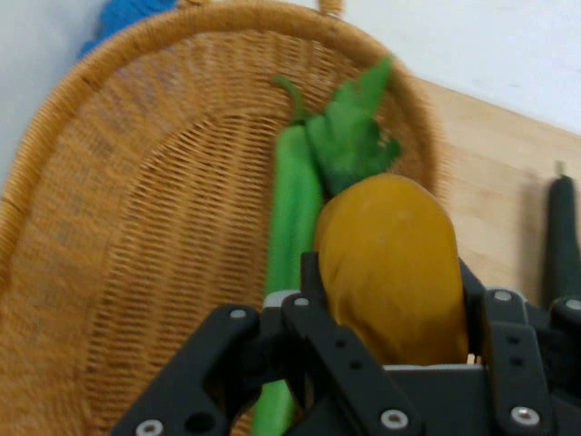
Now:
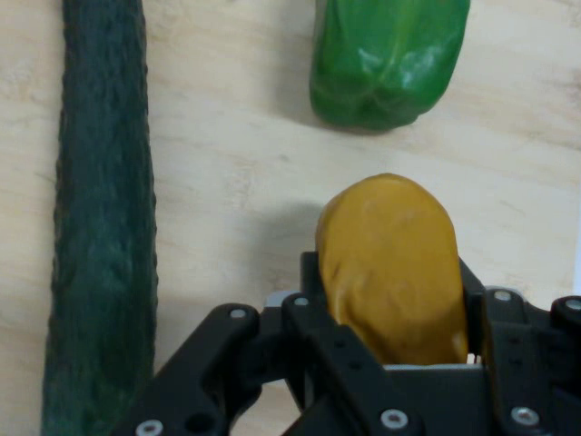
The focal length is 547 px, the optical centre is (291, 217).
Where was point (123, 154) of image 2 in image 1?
out of view
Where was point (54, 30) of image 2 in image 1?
hidden
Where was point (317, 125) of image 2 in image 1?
out of view
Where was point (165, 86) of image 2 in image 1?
out of view
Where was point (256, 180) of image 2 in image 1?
out of view
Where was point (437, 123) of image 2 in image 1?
out of view
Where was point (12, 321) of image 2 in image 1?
out of view
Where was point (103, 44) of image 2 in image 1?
out of view
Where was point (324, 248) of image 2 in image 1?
moved
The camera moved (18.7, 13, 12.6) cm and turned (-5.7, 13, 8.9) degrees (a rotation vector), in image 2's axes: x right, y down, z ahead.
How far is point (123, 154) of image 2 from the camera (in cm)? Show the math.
Same point in image 1: out of view, so can't triangulate
Estimated depth ≈ 22.0 cm
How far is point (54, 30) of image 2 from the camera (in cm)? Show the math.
Same point in image 1: hidden, so can't triangulate
Estimated depth ≈ 26.3 cm
